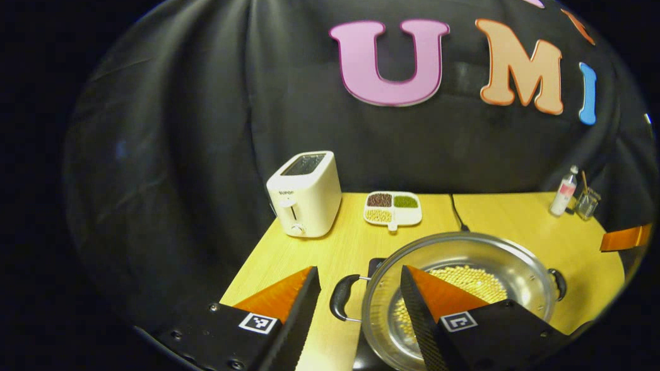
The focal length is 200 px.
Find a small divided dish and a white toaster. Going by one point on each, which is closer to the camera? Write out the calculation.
Small divided dish: pixel (393, 211), depth ≈ 53.6 cm
White toaster: pixel (303, 187), depth ≈ 39.3 cm
Comparison: 39.3 < 53.6
Answer: white toaster
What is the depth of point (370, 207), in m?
0.56
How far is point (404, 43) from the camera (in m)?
0.40
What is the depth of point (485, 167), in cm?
54.7
